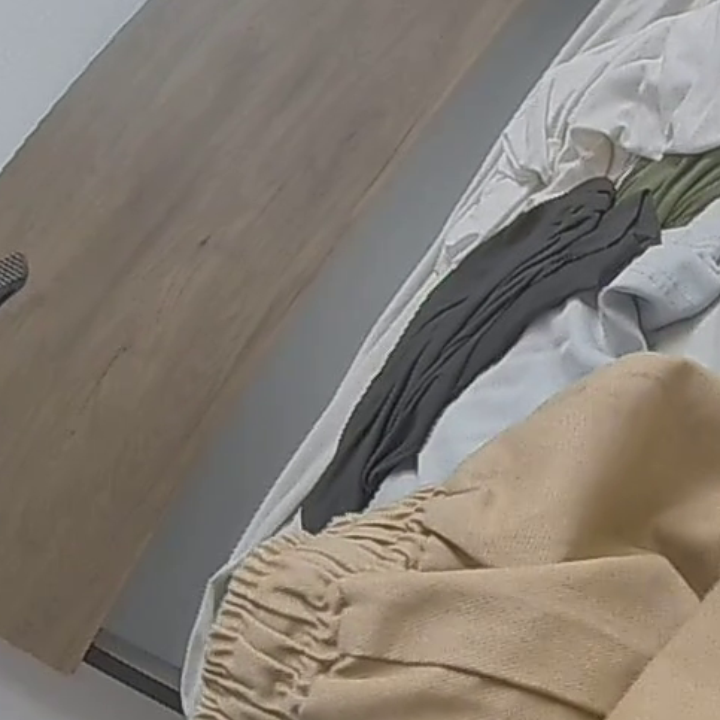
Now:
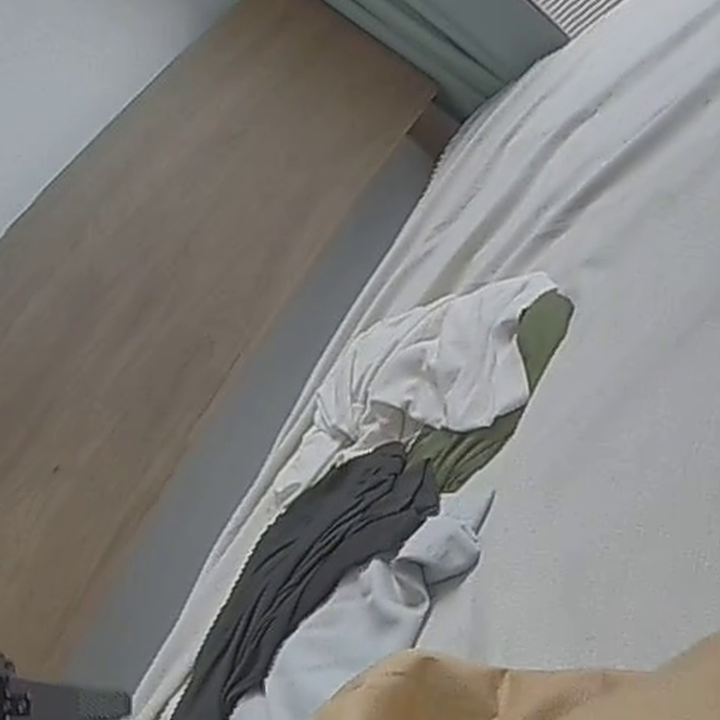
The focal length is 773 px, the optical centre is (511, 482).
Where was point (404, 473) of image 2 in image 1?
[614, 208]
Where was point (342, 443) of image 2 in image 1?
[532, 186]
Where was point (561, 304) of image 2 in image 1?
out of view
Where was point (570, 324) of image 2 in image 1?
out of view
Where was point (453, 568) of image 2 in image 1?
[686, 306]
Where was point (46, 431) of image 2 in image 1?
[194, 201]
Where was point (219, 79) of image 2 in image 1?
out of view
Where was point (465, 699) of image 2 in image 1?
out of view
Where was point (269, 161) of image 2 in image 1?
out of view
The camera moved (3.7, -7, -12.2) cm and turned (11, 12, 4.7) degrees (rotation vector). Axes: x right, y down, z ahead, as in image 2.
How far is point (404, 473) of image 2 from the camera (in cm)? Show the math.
Match in image 1: (614, 208)
Lens distortion: too large to triangulate
Depth by eye ≈ 59.6 cm
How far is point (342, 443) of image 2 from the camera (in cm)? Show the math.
Match in image 1: (532, 186)
Lens distortion: too large to triangulate
Depth by eye ≈ 70.3 cm
